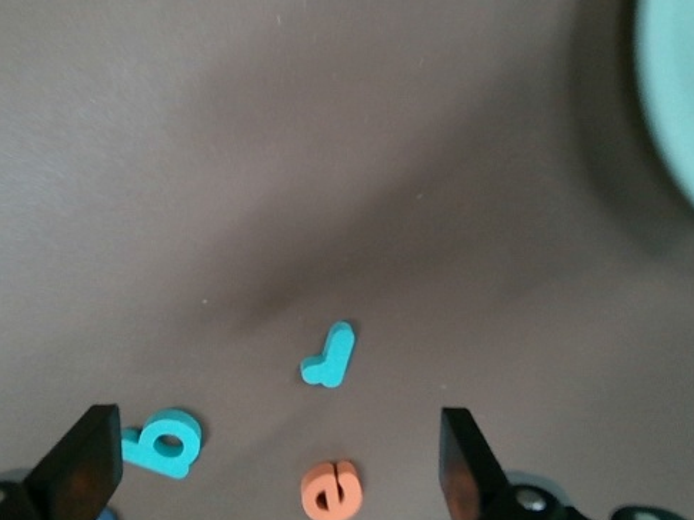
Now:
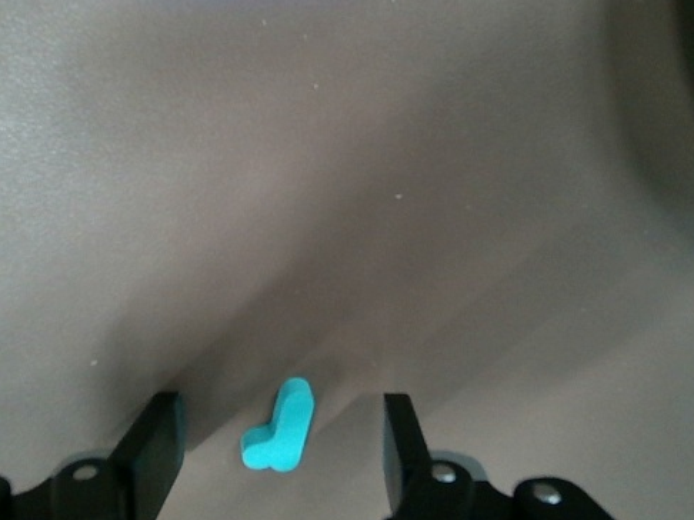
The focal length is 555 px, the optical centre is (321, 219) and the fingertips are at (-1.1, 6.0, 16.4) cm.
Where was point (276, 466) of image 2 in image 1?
[325, 383]
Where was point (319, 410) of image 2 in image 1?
[357, 345]
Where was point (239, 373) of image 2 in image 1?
[301, 315]
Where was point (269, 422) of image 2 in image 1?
[321, 352]
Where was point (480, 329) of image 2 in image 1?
[476, 296]
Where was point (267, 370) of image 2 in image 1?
[321, 314]
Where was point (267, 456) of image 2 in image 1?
[319, 375]
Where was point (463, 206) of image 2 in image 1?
[465, 205]
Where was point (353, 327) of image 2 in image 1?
[383, 287]
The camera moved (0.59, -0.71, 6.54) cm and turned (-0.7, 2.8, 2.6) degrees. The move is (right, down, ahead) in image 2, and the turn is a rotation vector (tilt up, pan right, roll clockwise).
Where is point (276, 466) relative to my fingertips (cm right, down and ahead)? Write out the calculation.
In image 1: (325, 383)
Lens distortion: small
Corrected for the turn = (325, 383) rotated by (0.7, -2.8, -2.6) degrees = (305, 376)
Parallax in y = 376 - 466 = -90 px
Pixels from centre = 376 - 219 = 157 px
Depth = (focal length · move down - pixels from centre · move ahead) / parallax = (555 · (-0.71) - 157 · 6.54) / (-90) = (-394.05 - 1026.78) / (-90) = -1420.83 / (-90) = 15.8 cm
Right of the camera = (x - centre x) · depth / focal length = (276 - 321) · 15.8 / 555 = -1.3 cm
Down from the camera = (y - centre y) · depth / focal length = (466 - 219) · 15.8 / 555 = 7.0 cm
From the fingertips = (right, down, depth) - fingertips = (-1.3, 7.0, 15.8) - (-1.1, 6.0, 16.4) = (-0.2, 1.0, -0.6) cm
Between the fingers? maybe
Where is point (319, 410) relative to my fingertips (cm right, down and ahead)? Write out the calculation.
In image 1: (357, 345)
Lens distortion: small
Corrected for the turn = (357, 345) rotated by (0.7, -2.8, -2.6) degrees = (335, 336)
Parallax in y = 336 - 410 = -74 px
Pixels from centre = 336 - 219 = 117 px
Depth = (focal length · move down - pixels from centre · move ahead) / parallax = (555 · (-0.71) - 117 · 6.54) / (-74) = (-394.05 - 765.18) / (-74) = -1159.23 / (-74) = 15.7 cm
Right of the camera = (x - centre x) · depth / focal length = (319 - 321) · 15.7 / 555 = -0.1 cm
Down from the camera = (y - centre y) · depth / focal length = (410 - 219) · 15.7 / 555 = 5.4 cm
From the fingertips = (right, down, depth) - fingertips = (-0.1, 5.4, 15.7) - (-1.1, 6.0, 16.4) = (1.0, -0.6, -0.7) cm
Between the fingers? yes
